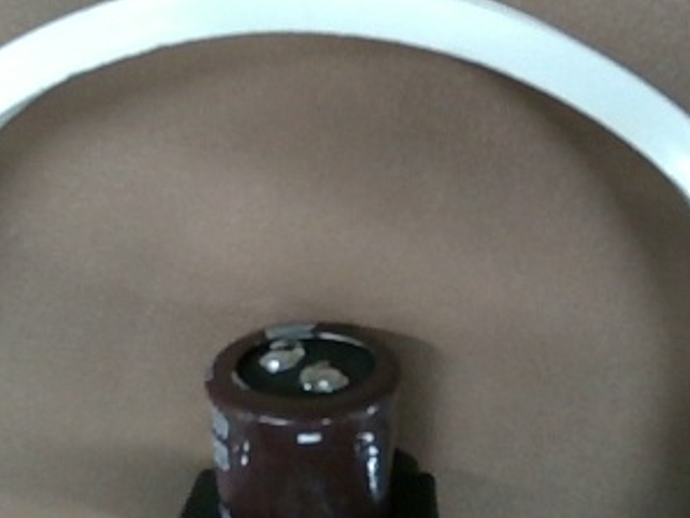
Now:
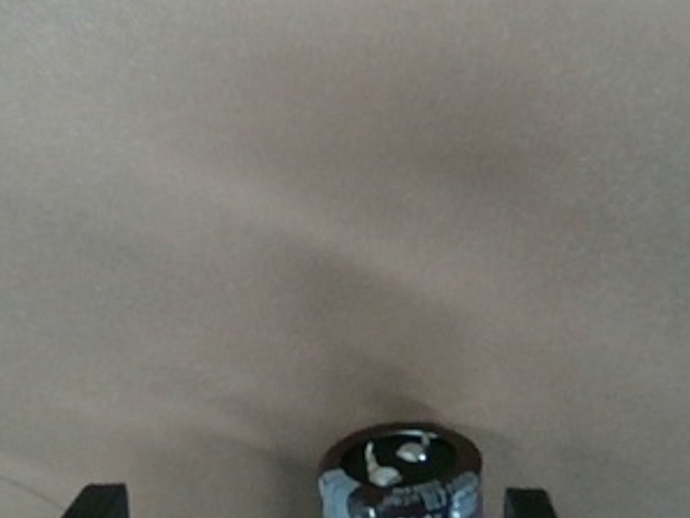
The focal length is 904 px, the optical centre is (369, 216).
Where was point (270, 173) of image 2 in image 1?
out of view
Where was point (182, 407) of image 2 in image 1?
out of view
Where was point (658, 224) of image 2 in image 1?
out of view
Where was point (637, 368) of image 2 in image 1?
out of view
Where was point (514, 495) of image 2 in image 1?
on the gripper
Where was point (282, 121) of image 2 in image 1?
out of view
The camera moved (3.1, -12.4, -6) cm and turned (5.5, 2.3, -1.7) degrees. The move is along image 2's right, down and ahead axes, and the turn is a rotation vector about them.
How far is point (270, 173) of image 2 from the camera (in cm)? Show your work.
Same point in image 1: out of view, so can't triangulate
Depth ≈ 16.8 cm
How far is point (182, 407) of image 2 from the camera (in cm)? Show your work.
Same point in image 1: out of view, so can't triangulate
Depth ≈ 17.9 cm
